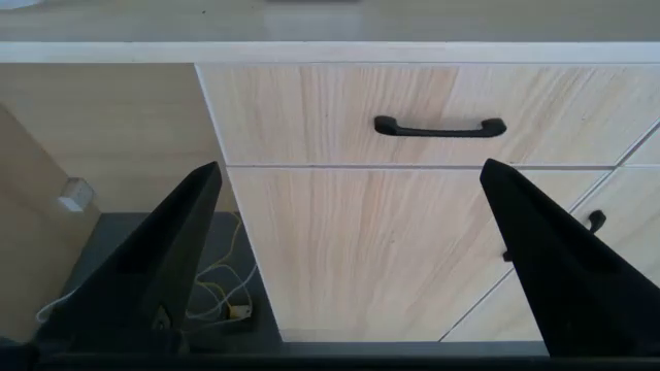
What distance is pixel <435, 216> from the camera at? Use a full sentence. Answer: The camera is separated from pixel <435, 216> by 47.9cm.
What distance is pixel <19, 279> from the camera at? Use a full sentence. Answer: The camera is separated from pixel <19, 279> by 98.7cm.
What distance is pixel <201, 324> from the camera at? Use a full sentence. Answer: The camera is separated from pixel <201, 324> by 106.2cm.
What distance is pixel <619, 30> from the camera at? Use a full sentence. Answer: The camera is separated from pixel <619, 30> by 27.5cm.
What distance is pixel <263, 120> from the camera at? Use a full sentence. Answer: The camera is separated from pixel <263, 120> by 29.7cm.
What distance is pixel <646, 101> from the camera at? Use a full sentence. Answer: The camera is separated from pixel <646, 101> by 31.0cm.
